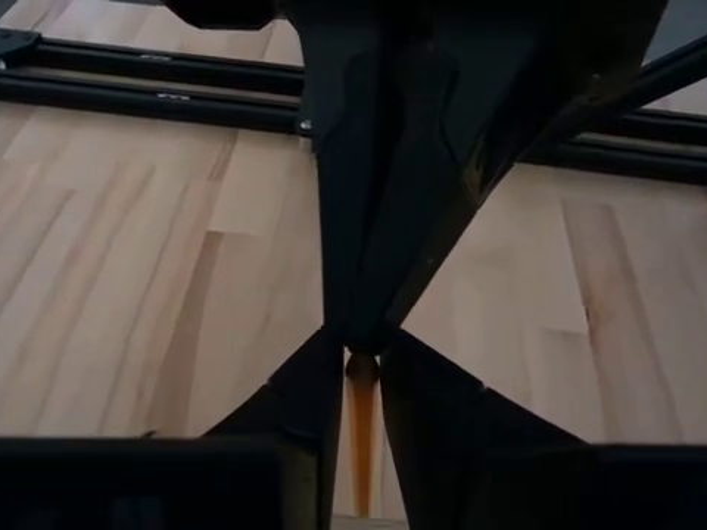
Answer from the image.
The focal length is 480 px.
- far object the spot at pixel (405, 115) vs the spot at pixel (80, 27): the spot at pixel (80, 27)
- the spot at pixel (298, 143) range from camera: 40 cm
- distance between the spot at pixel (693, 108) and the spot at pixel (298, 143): 39 cm
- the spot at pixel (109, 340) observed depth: 28 cm
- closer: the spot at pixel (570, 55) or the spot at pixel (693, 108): the spot at pixel (570, 55)
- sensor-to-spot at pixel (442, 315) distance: 32 cm
